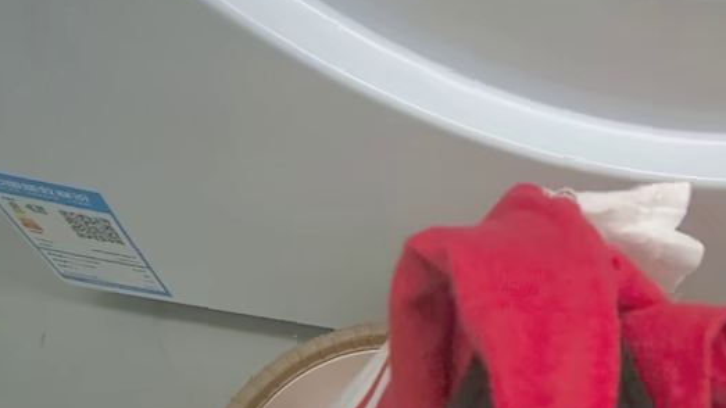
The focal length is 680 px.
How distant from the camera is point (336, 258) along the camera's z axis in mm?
361

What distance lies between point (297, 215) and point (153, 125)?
71mm

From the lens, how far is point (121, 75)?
28.0 cm

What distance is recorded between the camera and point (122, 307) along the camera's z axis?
0.48 meters

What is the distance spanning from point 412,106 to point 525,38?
0.05m

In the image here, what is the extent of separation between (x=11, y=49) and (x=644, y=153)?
23.2 cm

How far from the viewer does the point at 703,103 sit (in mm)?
241

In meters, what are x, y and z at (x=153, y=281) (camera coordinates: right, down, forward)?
(-0.110, 0.043, 0.419)

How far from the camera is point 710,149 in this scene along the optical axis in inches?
9.68

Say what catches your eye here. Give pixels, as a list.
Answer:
- red jersey [524, 297]

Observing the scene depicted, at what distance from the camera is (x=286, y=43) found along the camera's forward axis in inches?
9.92

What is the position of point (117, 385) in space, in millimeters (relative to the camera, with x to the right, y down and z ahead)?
(-136, 105, 446)

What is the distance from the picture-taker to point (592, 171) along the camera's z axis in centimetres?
25.5

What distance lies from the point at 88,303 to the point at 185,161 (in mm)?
200

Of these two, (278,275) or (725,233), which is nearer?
(725,233)

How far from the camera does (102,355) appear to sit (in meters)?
0.46
